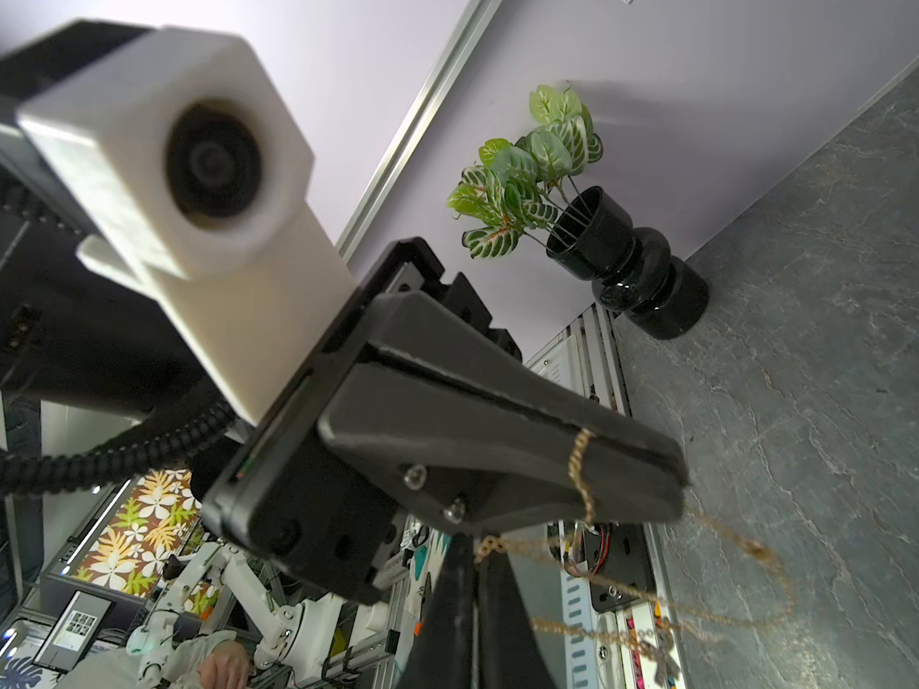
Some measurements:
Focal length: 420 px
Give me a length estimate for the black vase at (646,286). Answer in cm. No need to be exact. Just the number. 19
